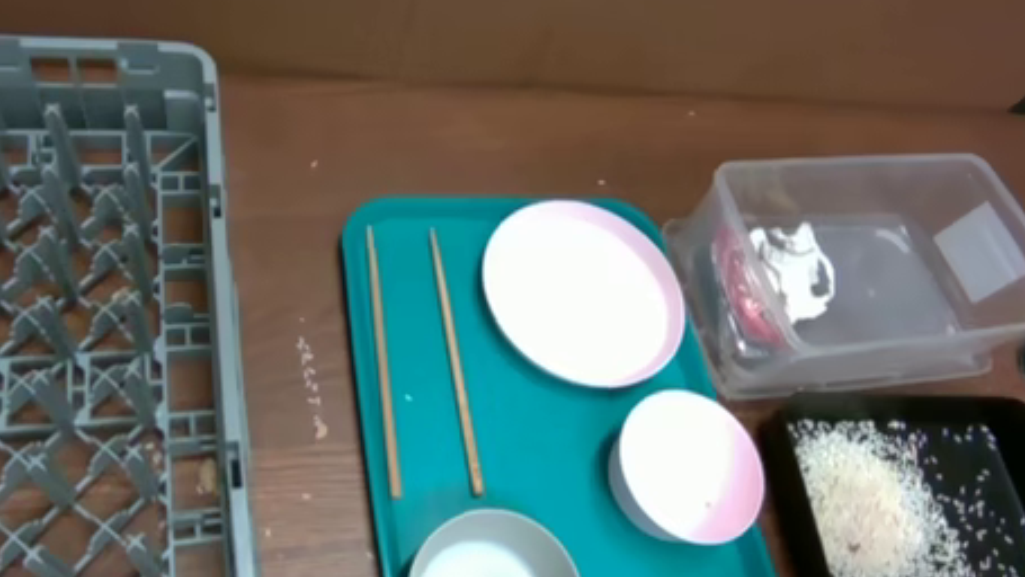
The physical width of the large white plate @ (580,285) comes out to 18.4 centimetres.
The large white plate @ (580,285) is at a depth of 65.2 centimetres.
